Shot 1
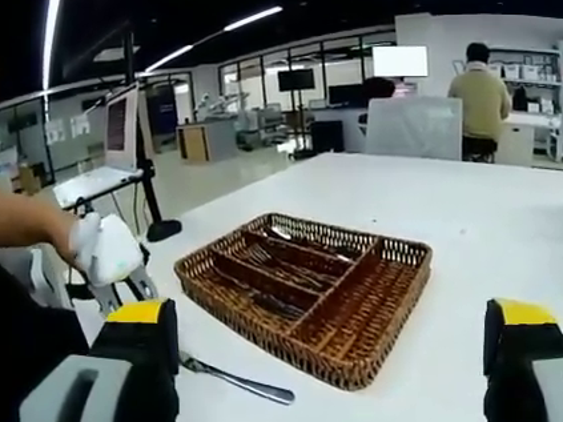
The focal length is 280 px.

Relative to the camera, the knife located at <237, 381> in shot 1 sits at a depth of 29.1 centimetres.
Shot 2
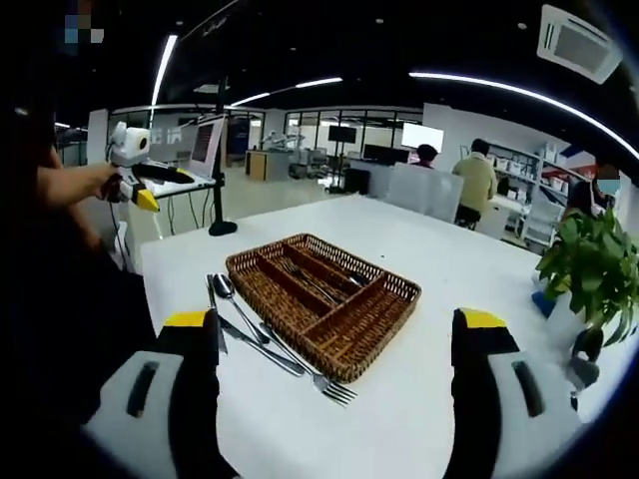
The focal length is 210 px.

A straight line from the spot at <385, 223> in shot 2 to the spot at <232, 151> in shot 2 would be 605.1 centimetres long.
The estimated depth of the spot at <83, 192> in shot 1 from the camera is 62.4 centimetres.
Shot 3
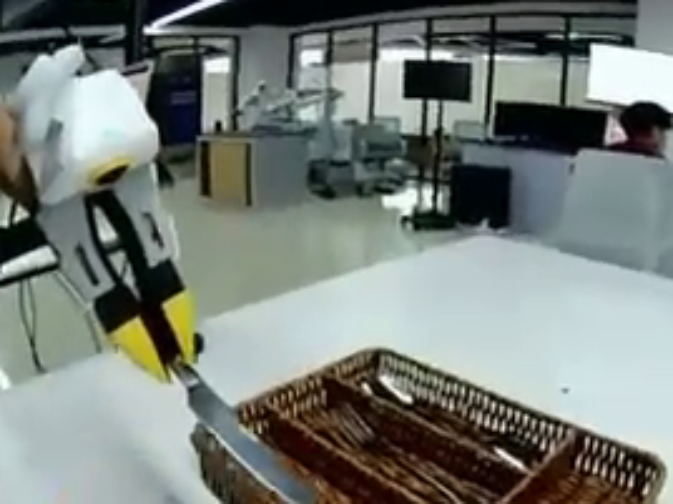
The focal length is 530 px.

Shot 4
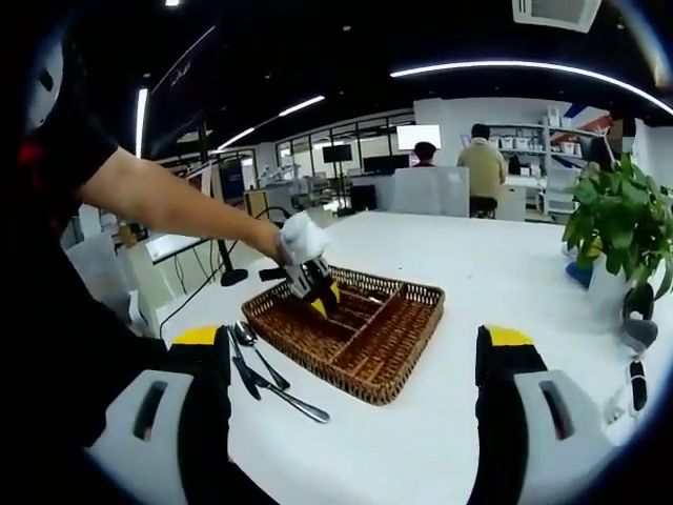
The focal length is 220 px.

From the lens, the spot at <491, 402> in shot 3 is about 49.8 centimetres away.
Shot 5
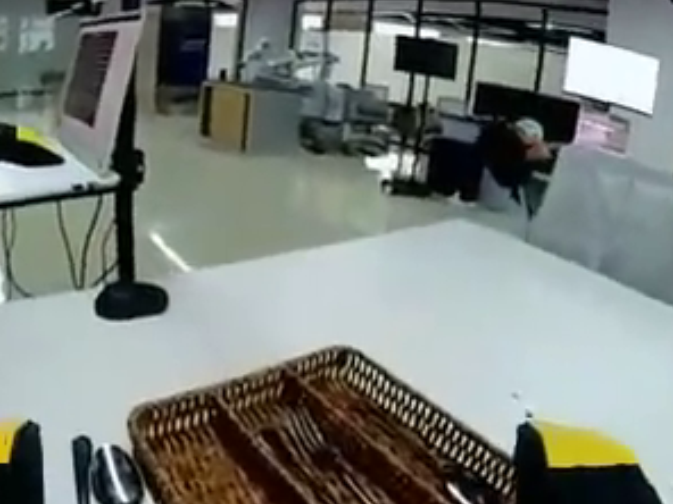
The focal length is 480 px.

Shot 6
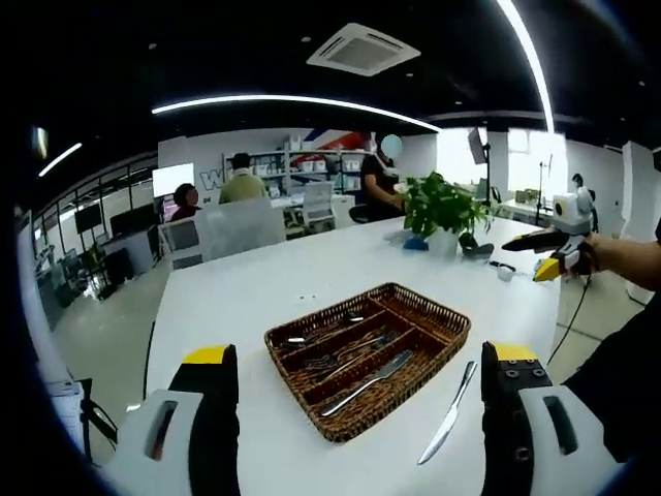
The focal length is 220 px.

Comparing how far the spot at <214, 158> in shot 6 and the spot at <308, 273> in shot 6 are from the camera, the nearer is the spot at <308, 273> in shot 6.
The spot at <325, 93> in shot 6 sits 335.6 centimetres from the camera.
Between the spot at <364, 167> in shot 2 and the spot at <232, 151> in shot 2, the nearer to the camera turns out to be the spot at <364, 167> in shot 2.
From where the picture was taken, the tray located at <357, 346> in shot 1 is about 30.6 centimetres away.
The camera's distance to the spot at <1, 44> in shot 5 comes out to 451.9 centimetres.
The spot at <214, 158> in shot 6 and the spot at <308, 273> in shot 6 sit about 512.3 centimetres from each other.
